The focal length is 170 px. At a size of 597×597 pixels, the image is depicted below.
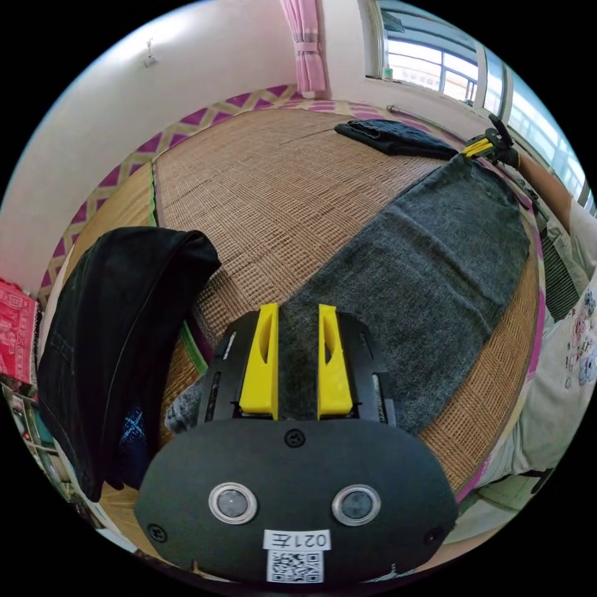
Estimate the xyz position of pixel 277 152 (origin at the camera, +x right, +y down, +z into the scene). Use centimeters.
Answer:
(-7.5, -46.2, 41.6)

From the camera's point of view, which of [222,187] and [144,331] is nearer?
[144,331]

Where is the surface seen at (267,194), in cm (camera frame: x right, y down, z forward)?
(-7.2, -23.3, 32.7)

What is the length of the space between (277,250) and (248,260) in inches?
1.90

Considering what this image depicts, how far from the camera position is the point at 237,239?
284mm

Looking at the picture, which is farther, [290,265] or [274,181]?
[274,181]

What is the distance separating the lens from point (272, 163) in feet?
1.26

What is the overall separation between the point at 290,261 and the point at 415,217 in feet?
0.81

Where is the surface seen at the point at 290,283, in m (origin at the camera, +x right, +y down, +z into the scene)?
(-0.015, -0.029, 0.241)

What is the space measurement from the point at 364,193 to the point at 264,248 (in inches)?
9.18

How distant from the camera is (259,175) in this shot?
14.43 inches

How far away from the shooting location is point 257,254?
0.27m

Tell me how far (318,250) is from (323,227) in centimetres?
5.0

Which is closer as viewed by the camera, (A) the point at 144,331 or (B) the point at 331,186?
(A) the point at 144,331

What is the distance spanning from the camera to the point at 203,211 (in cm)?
33.7

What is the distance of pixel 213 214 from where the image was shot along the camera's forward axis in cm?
32.4

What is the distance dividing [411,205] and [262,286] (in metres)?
0.33

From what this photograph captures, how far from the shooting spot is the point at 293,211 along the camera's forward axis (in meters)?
0.30

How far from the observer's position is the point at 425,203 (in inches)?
10.99

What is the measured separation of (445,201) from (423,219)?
0.13 metres

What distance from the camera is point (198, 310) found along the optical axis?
238 mm
